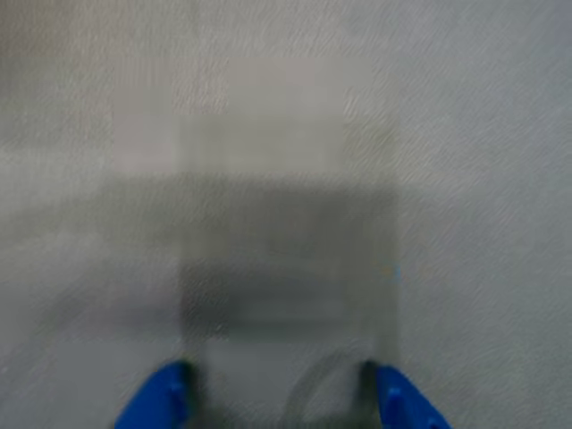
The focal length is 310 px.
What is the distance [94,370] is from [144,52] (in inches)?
3.81

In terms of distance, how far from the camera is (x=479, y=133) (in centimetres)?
10.0

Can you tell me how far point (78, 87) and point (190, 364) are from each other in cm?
8.9

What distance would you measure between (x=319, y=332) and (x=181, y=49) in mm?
96

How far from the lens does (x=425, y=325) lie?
0.10 metres

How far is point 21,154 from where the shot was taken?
90mm

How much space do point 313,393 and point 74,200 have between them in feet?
0.31

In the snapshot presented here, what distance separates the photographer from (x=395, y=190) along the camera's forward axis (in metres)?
0.10

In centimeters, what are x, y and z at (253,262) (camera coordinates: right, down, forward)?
(-1.0, 1.4, 9.7)

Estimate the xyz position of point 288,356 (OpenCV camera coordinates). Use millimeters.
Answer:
(1, 44, 99)

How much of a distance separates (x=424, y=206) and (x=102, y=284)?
0.336ft

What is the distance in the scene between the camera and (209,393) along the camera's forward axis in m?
0.10

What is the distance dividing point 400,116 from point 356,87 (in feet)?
0.06

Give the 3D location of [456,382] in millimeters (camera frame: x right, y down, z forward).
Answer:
(58, 55, 104)

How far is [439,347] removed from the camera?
10.3 centimetres

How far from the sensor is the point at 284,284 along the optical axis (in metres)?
0.10

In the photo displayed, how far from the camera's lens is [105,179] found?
92 millimetres

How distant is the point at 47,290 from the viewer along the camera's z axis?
9.2 centimetres
